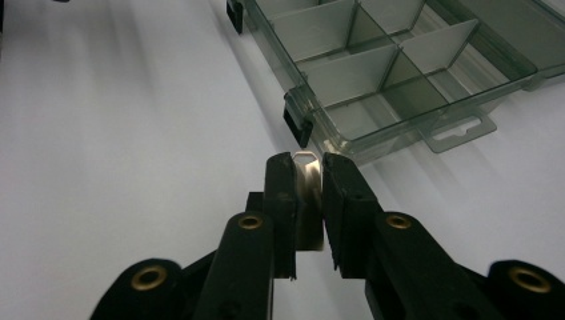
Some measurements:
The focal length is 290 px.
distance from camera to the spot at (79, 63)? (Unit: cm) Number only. 21.9
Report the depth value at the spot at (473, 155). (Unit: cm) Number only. 18.5
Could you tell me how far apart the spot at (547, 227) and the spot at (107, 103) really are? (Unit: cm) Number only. 28.5
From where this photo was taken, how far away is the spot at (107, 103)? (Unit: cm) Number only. 20.1
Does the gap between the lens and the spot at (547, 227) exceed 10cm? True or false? true
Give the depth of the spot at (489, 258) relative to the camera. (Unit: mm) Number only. 154
